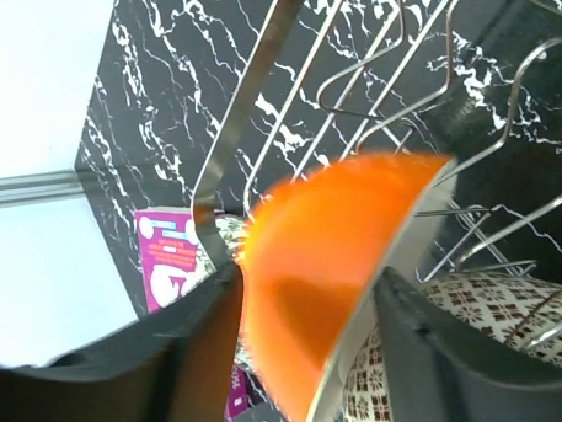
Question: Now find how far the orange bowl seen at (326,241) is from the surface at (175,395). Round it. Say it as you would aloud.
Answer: Seven centimetres

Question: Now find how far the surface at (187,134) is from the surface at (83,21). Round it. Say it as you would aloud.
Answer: Twenty-one centimetres

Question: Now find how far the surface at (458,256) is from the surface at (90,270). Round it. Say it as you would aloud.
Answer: Fifty-six centimetres

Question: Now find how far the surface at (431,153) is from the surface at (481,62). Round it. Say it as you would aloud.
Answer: Six centimetres

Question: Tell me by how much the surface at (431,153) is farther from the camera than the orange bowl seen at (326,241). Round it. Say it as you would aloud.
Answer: Thirteen centimetres

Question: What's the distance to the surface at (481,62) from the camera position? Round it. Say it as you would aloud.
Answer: Twenty-four centimetres

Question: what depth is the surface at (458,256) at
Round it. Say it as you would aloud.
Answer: Twenty-seven centimetres

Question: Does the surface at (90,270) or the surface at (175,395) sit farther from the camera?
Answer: The surface at (90,270)

